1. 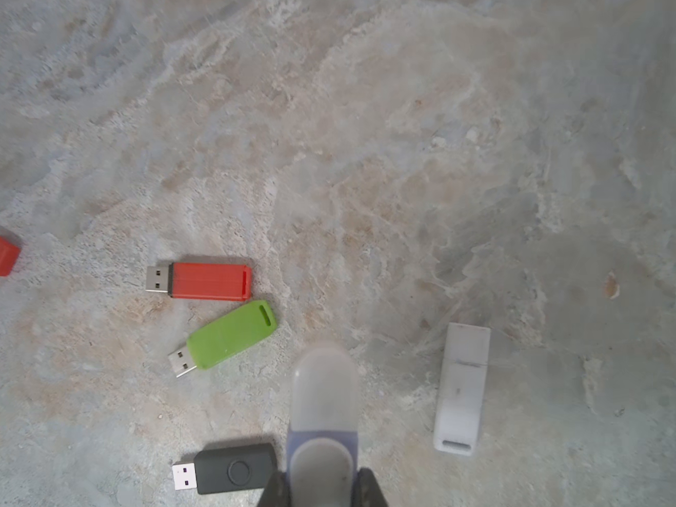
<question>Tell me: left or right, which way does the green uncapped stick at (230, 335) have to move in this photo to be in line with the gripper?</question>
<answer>Right</answer>
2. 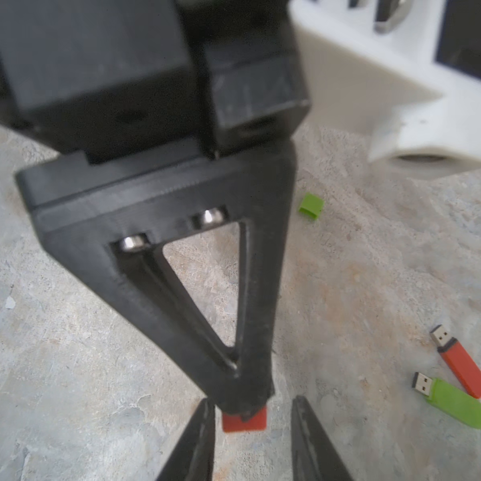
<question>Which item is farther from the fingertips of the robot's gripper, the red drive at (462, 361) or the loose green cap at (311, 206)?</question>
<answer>The red drive</answer>
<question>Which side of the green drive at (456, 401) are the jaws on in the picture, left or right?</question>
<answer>Left</answer>
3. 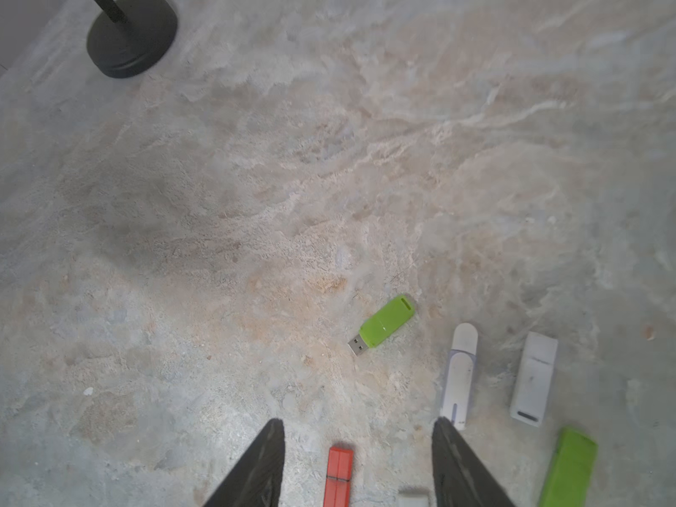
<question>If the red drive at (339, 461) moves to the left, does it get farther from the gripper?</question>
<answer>Yes</answer>
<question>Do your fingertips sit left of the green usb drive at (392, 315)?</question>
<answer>Yes</answer>
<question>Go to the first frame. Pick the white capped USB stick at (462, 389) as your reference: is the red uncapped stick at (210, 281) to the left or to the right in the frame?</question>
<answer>Left</answer>
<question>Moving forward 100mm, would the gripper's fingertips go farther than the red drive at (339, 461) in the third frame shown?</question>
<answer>Yes</answer>
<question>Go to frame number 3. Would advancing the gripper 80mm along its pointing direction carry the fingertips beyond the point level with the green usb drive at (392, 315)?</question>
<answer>No</answer>
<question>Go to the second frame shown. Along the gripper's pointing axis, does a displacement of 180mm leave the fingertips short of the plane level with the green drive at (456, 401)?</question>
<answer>No</answer>
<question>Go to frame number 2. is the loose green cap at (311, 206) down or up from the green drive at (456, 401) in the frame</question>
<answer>Up</answer>
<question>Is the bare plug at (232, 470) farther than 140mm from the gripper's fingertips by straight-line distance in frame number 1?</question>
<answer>No</answer>
